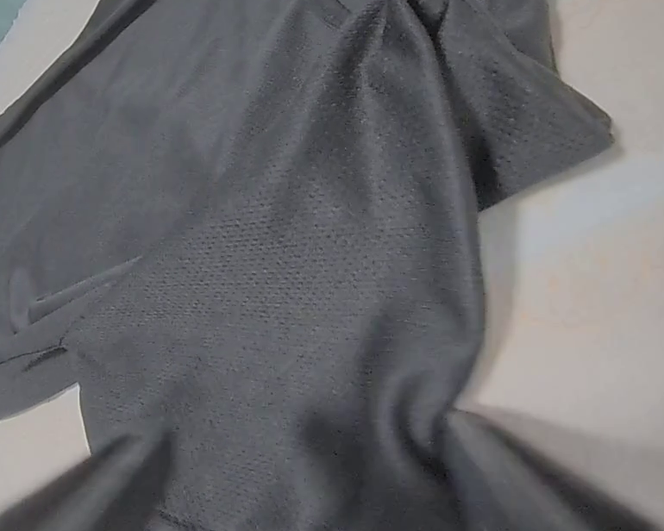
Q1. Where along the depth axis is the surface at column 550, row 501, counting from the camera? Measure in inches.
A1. 3.0

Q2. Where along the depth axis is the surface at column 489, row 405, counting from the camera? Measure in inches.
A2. 3.8

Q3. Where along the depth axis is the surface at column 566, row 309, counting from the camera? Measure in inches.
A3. 3.7

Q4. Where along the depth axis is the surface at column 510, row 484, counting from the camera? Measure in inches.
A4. 3.3

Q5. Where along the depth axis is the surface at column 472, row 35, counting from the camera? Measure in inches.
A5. 4.2

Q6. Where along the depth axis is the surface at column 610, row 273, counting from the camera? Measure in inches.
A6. 3.6

